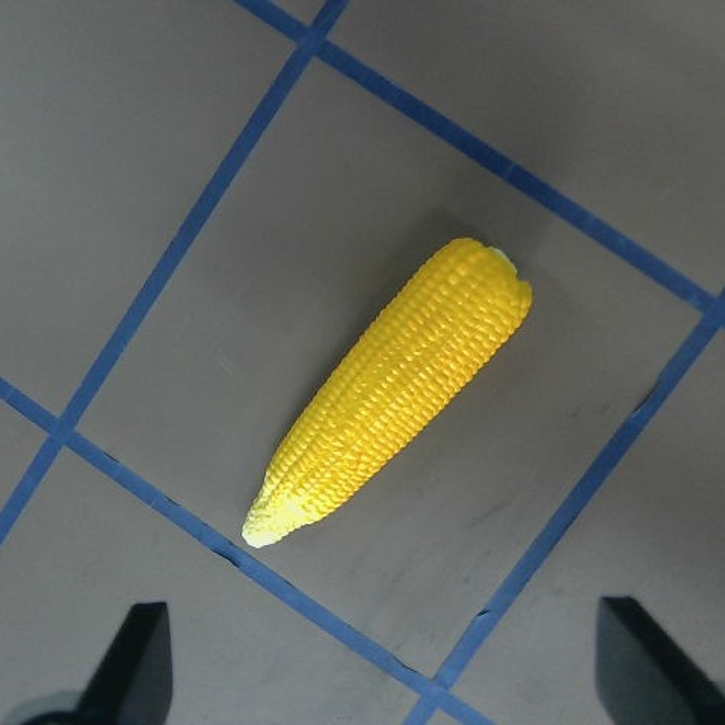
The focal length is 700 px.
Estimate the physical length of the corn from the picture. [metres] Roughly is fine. 0.18
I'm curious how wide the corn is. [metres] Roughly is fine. 0.05
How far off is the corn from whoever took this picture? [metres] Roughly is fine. 0.30
